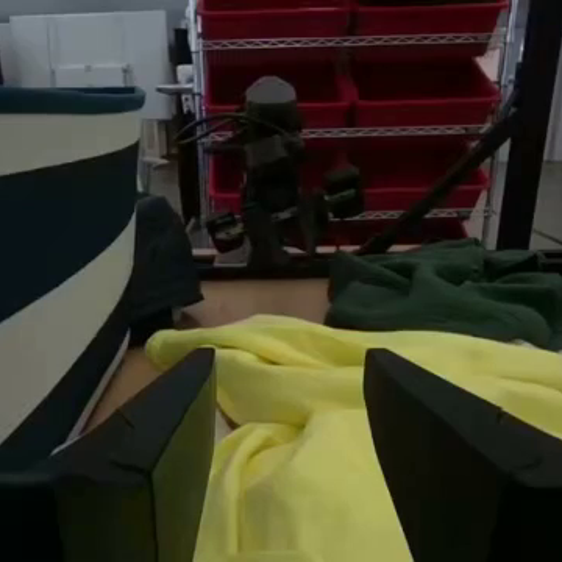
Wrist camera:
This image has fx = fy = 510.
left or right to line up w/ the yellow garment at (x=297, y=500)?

Right

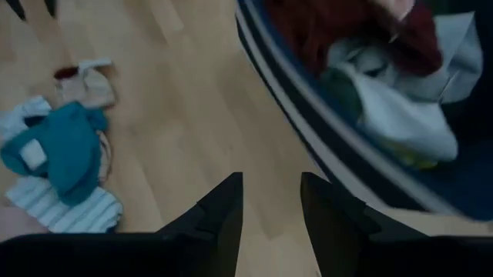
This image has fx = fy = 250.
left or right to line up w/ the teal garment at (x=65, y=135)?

Left

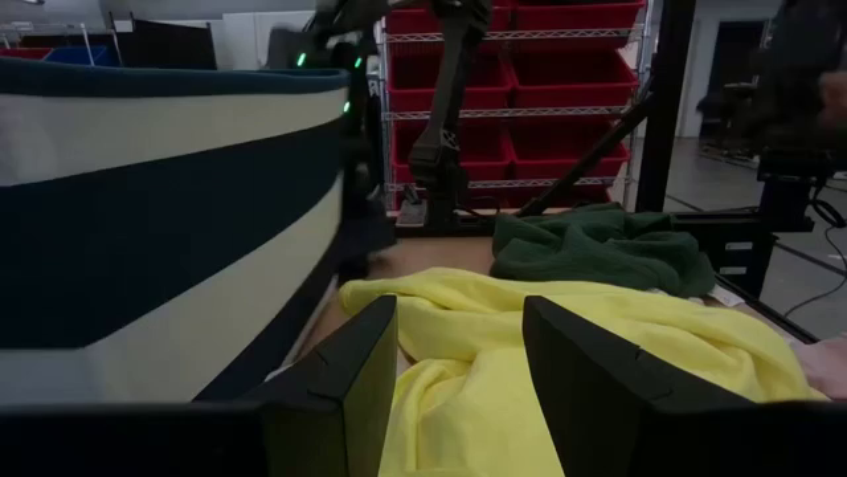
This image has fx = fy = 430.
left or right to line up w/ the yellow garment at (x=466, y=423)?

Right

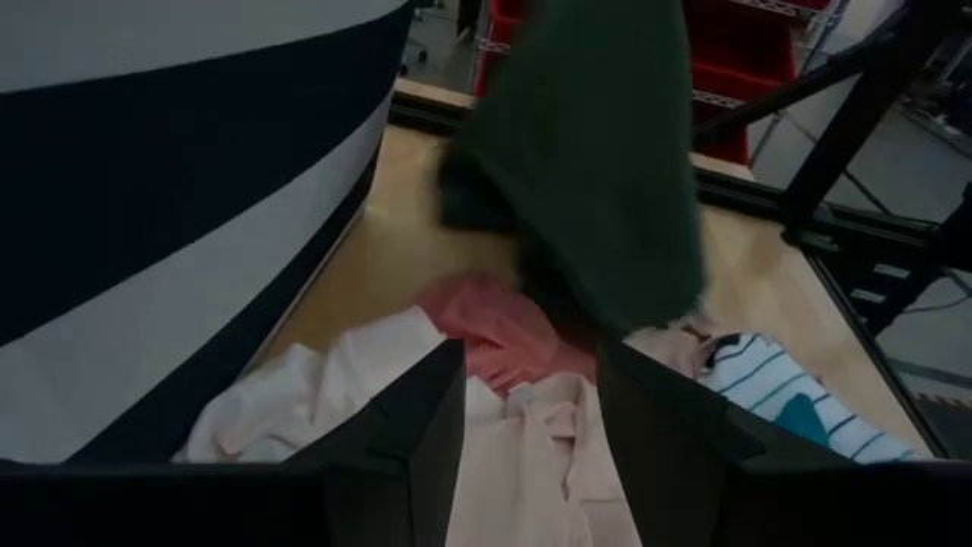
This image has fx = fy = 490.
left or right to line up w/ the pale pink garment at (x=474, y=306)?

Left

